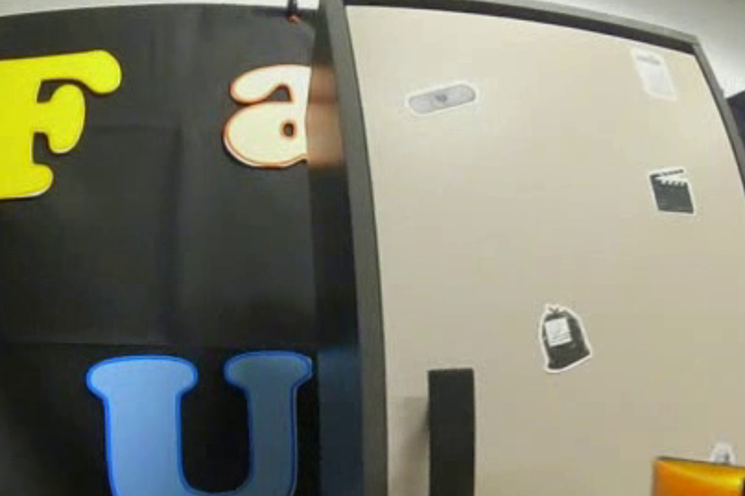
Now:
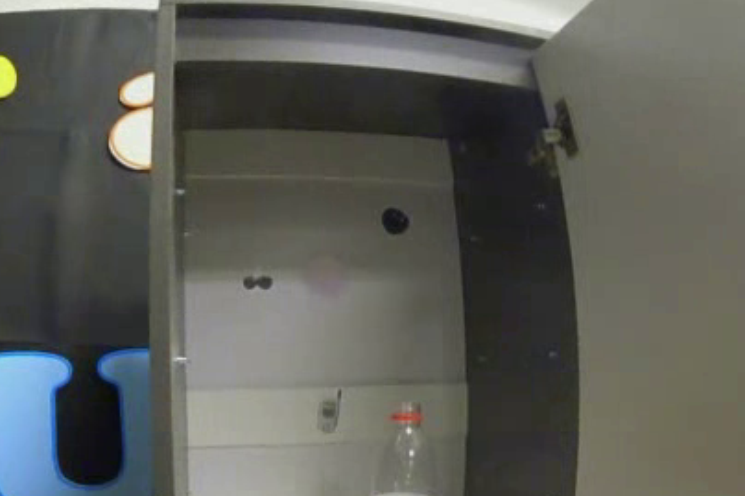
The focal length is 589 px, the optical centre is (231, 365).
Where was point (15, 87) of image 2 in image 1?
[121, 82]
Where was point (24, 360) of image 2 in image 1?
[145, 364]
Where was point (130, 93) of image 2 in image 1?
[241, 88]
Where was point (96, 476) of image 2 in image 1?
[222, 484]
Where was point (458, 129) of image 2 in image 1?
hidden
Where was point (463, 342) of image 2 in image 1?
hidden
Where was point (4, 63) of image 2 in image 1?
[107, 58]
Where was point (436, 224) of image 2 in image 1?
hidden
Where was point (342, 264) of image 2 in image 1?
hidden
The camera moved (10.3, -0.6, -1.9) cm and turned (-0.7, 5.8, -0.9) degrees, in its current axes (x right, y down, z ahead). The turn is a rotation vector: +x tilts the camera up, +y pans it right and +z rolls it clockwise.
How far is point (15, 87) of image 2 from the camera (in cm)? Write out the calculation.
Same point in image 1: (121, 82)
Lens distortion: too large to triangulate
Depth by eye ≈ 84.1 cm
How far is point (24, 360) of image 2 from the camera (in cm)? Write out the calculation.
Same point in image 1: (145, 364)
Lens distortion: too large to triangulate
Depth by eye ≈ 82.0 cm
